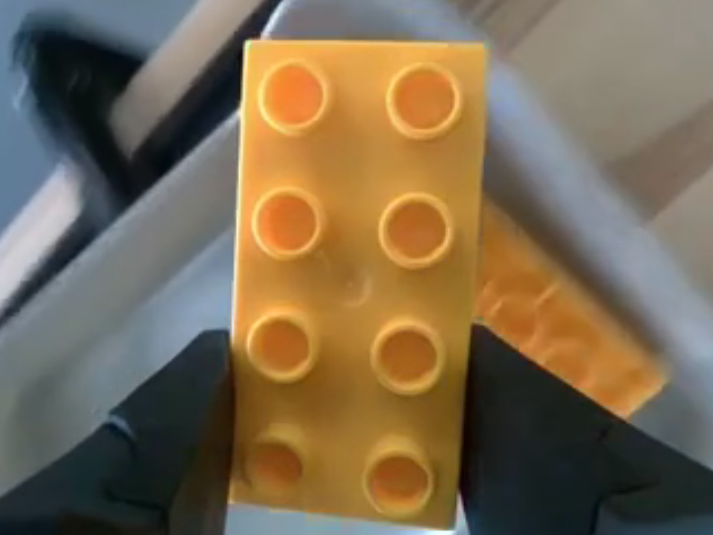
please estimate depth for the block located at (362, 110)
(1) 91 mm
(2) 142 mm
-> 1
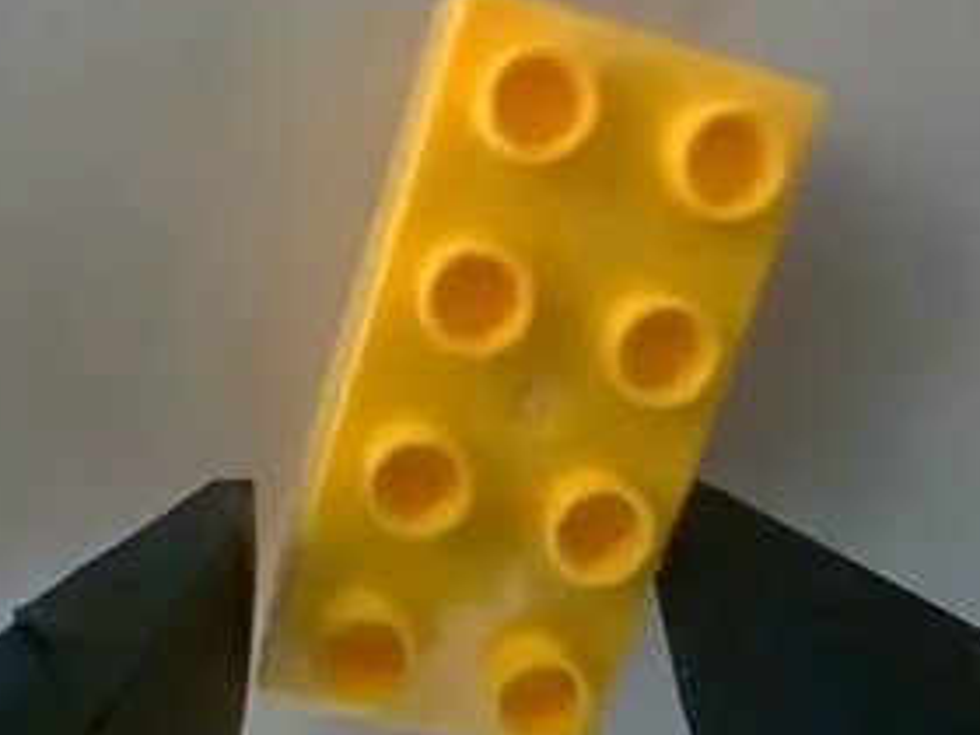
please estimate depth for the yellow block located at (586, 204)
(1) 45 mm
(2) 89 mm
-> 2
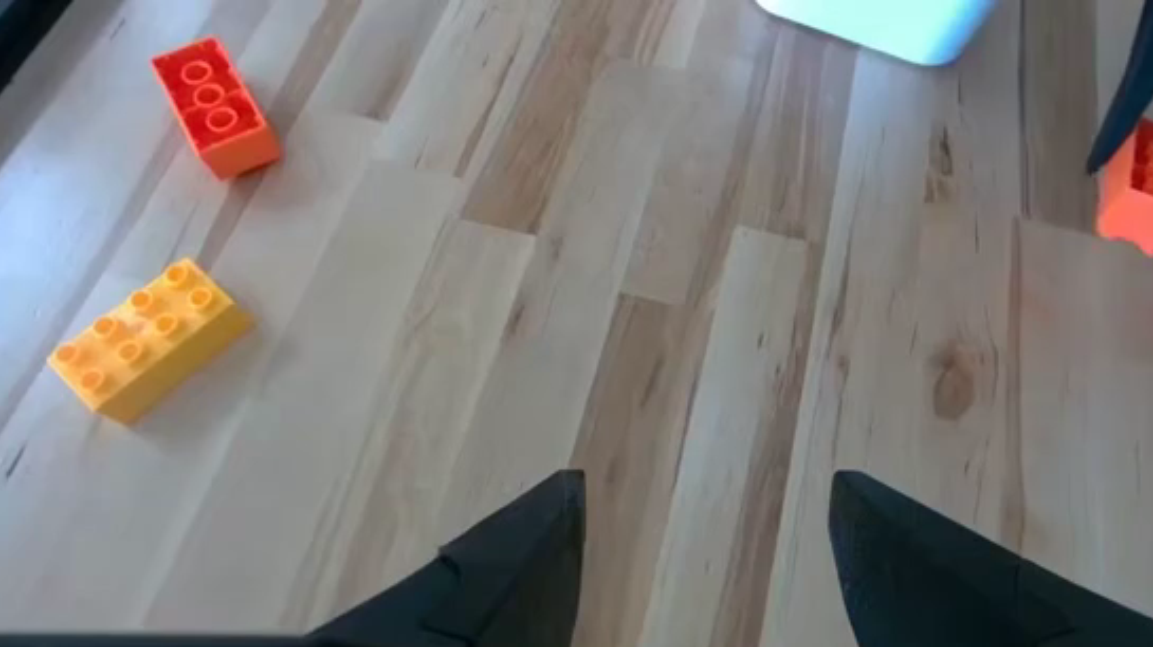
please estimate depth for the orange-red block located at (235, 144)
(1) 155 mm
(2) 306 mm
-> 2
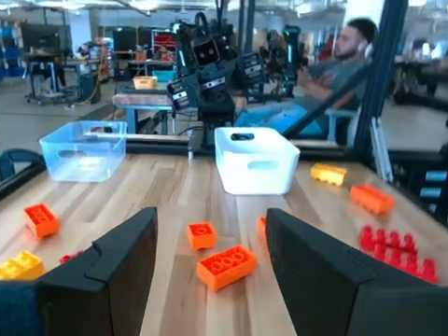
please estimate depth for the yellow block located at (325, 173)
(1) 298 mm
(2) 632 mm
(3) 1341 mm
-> 2
